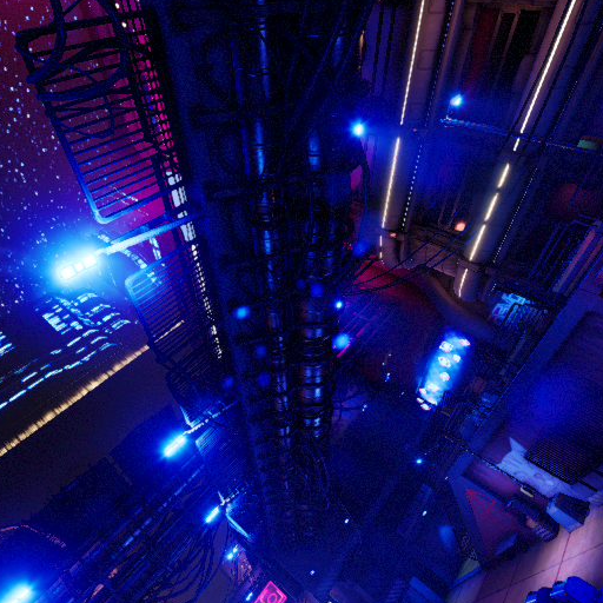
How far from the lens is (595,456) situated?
14.0 m

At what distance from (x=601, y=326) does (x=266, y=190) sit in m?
10.6

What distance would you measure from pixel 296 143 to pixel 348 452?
33.4m

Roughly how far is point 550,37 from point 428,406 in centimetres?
3233

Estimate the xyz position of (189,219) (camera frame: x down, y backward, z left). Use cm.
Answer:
(-180, -848, 254)

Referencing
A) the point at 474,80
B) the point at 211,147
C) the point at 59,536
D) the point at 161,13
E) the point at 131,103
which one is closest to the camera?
the point at 161,13

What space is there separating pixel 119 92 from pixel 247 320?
22.4 feet

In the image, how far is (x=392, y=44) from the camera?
16897 millimetres

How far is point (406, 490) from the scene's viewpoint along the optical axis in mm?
35271

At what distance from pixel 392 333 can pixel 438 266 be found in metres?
16.3

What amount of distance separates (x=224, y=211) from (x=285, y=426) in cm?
1047

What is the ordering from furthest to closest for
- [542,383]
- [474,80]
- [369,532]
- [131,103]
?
[369,532] > [131,103] > [474,80] > [542,383]

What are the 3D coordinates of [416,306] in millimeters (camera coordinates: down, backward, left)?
(622, -33306, -9894)

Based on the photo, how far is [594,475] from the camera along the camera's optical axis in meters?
13.8

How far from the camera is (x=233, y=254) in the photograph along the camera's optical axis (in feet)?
33.2

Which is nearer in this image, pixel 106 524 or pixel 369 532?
pixel 106 524

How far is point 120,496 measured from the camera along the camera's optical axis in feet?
70.0

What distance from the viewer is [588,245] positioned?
35.6ft

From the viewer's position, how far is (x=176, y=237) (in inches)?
417

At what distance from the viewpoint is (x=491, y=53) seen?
15.0 metres

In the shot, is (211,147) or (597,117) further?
(597,117)

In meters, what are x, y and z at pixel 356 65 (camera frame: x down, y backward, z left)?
(-4.67, -7.92, -1.07)

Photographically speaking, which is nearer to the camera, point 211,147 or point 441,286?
point 211,147
